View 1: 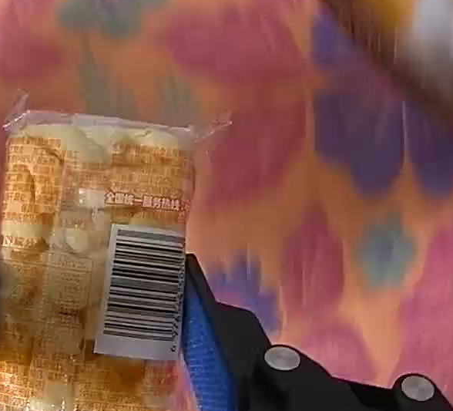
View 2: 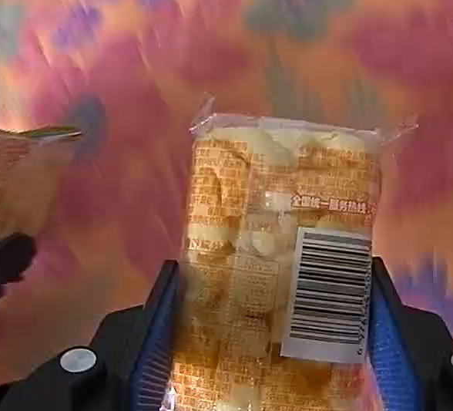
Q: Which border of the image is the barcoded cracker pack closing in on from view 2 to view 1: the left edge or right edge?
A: left edge
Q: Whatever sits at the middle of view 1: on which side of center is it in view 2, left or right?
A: right
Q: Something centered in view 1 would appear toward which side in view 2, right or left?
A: right
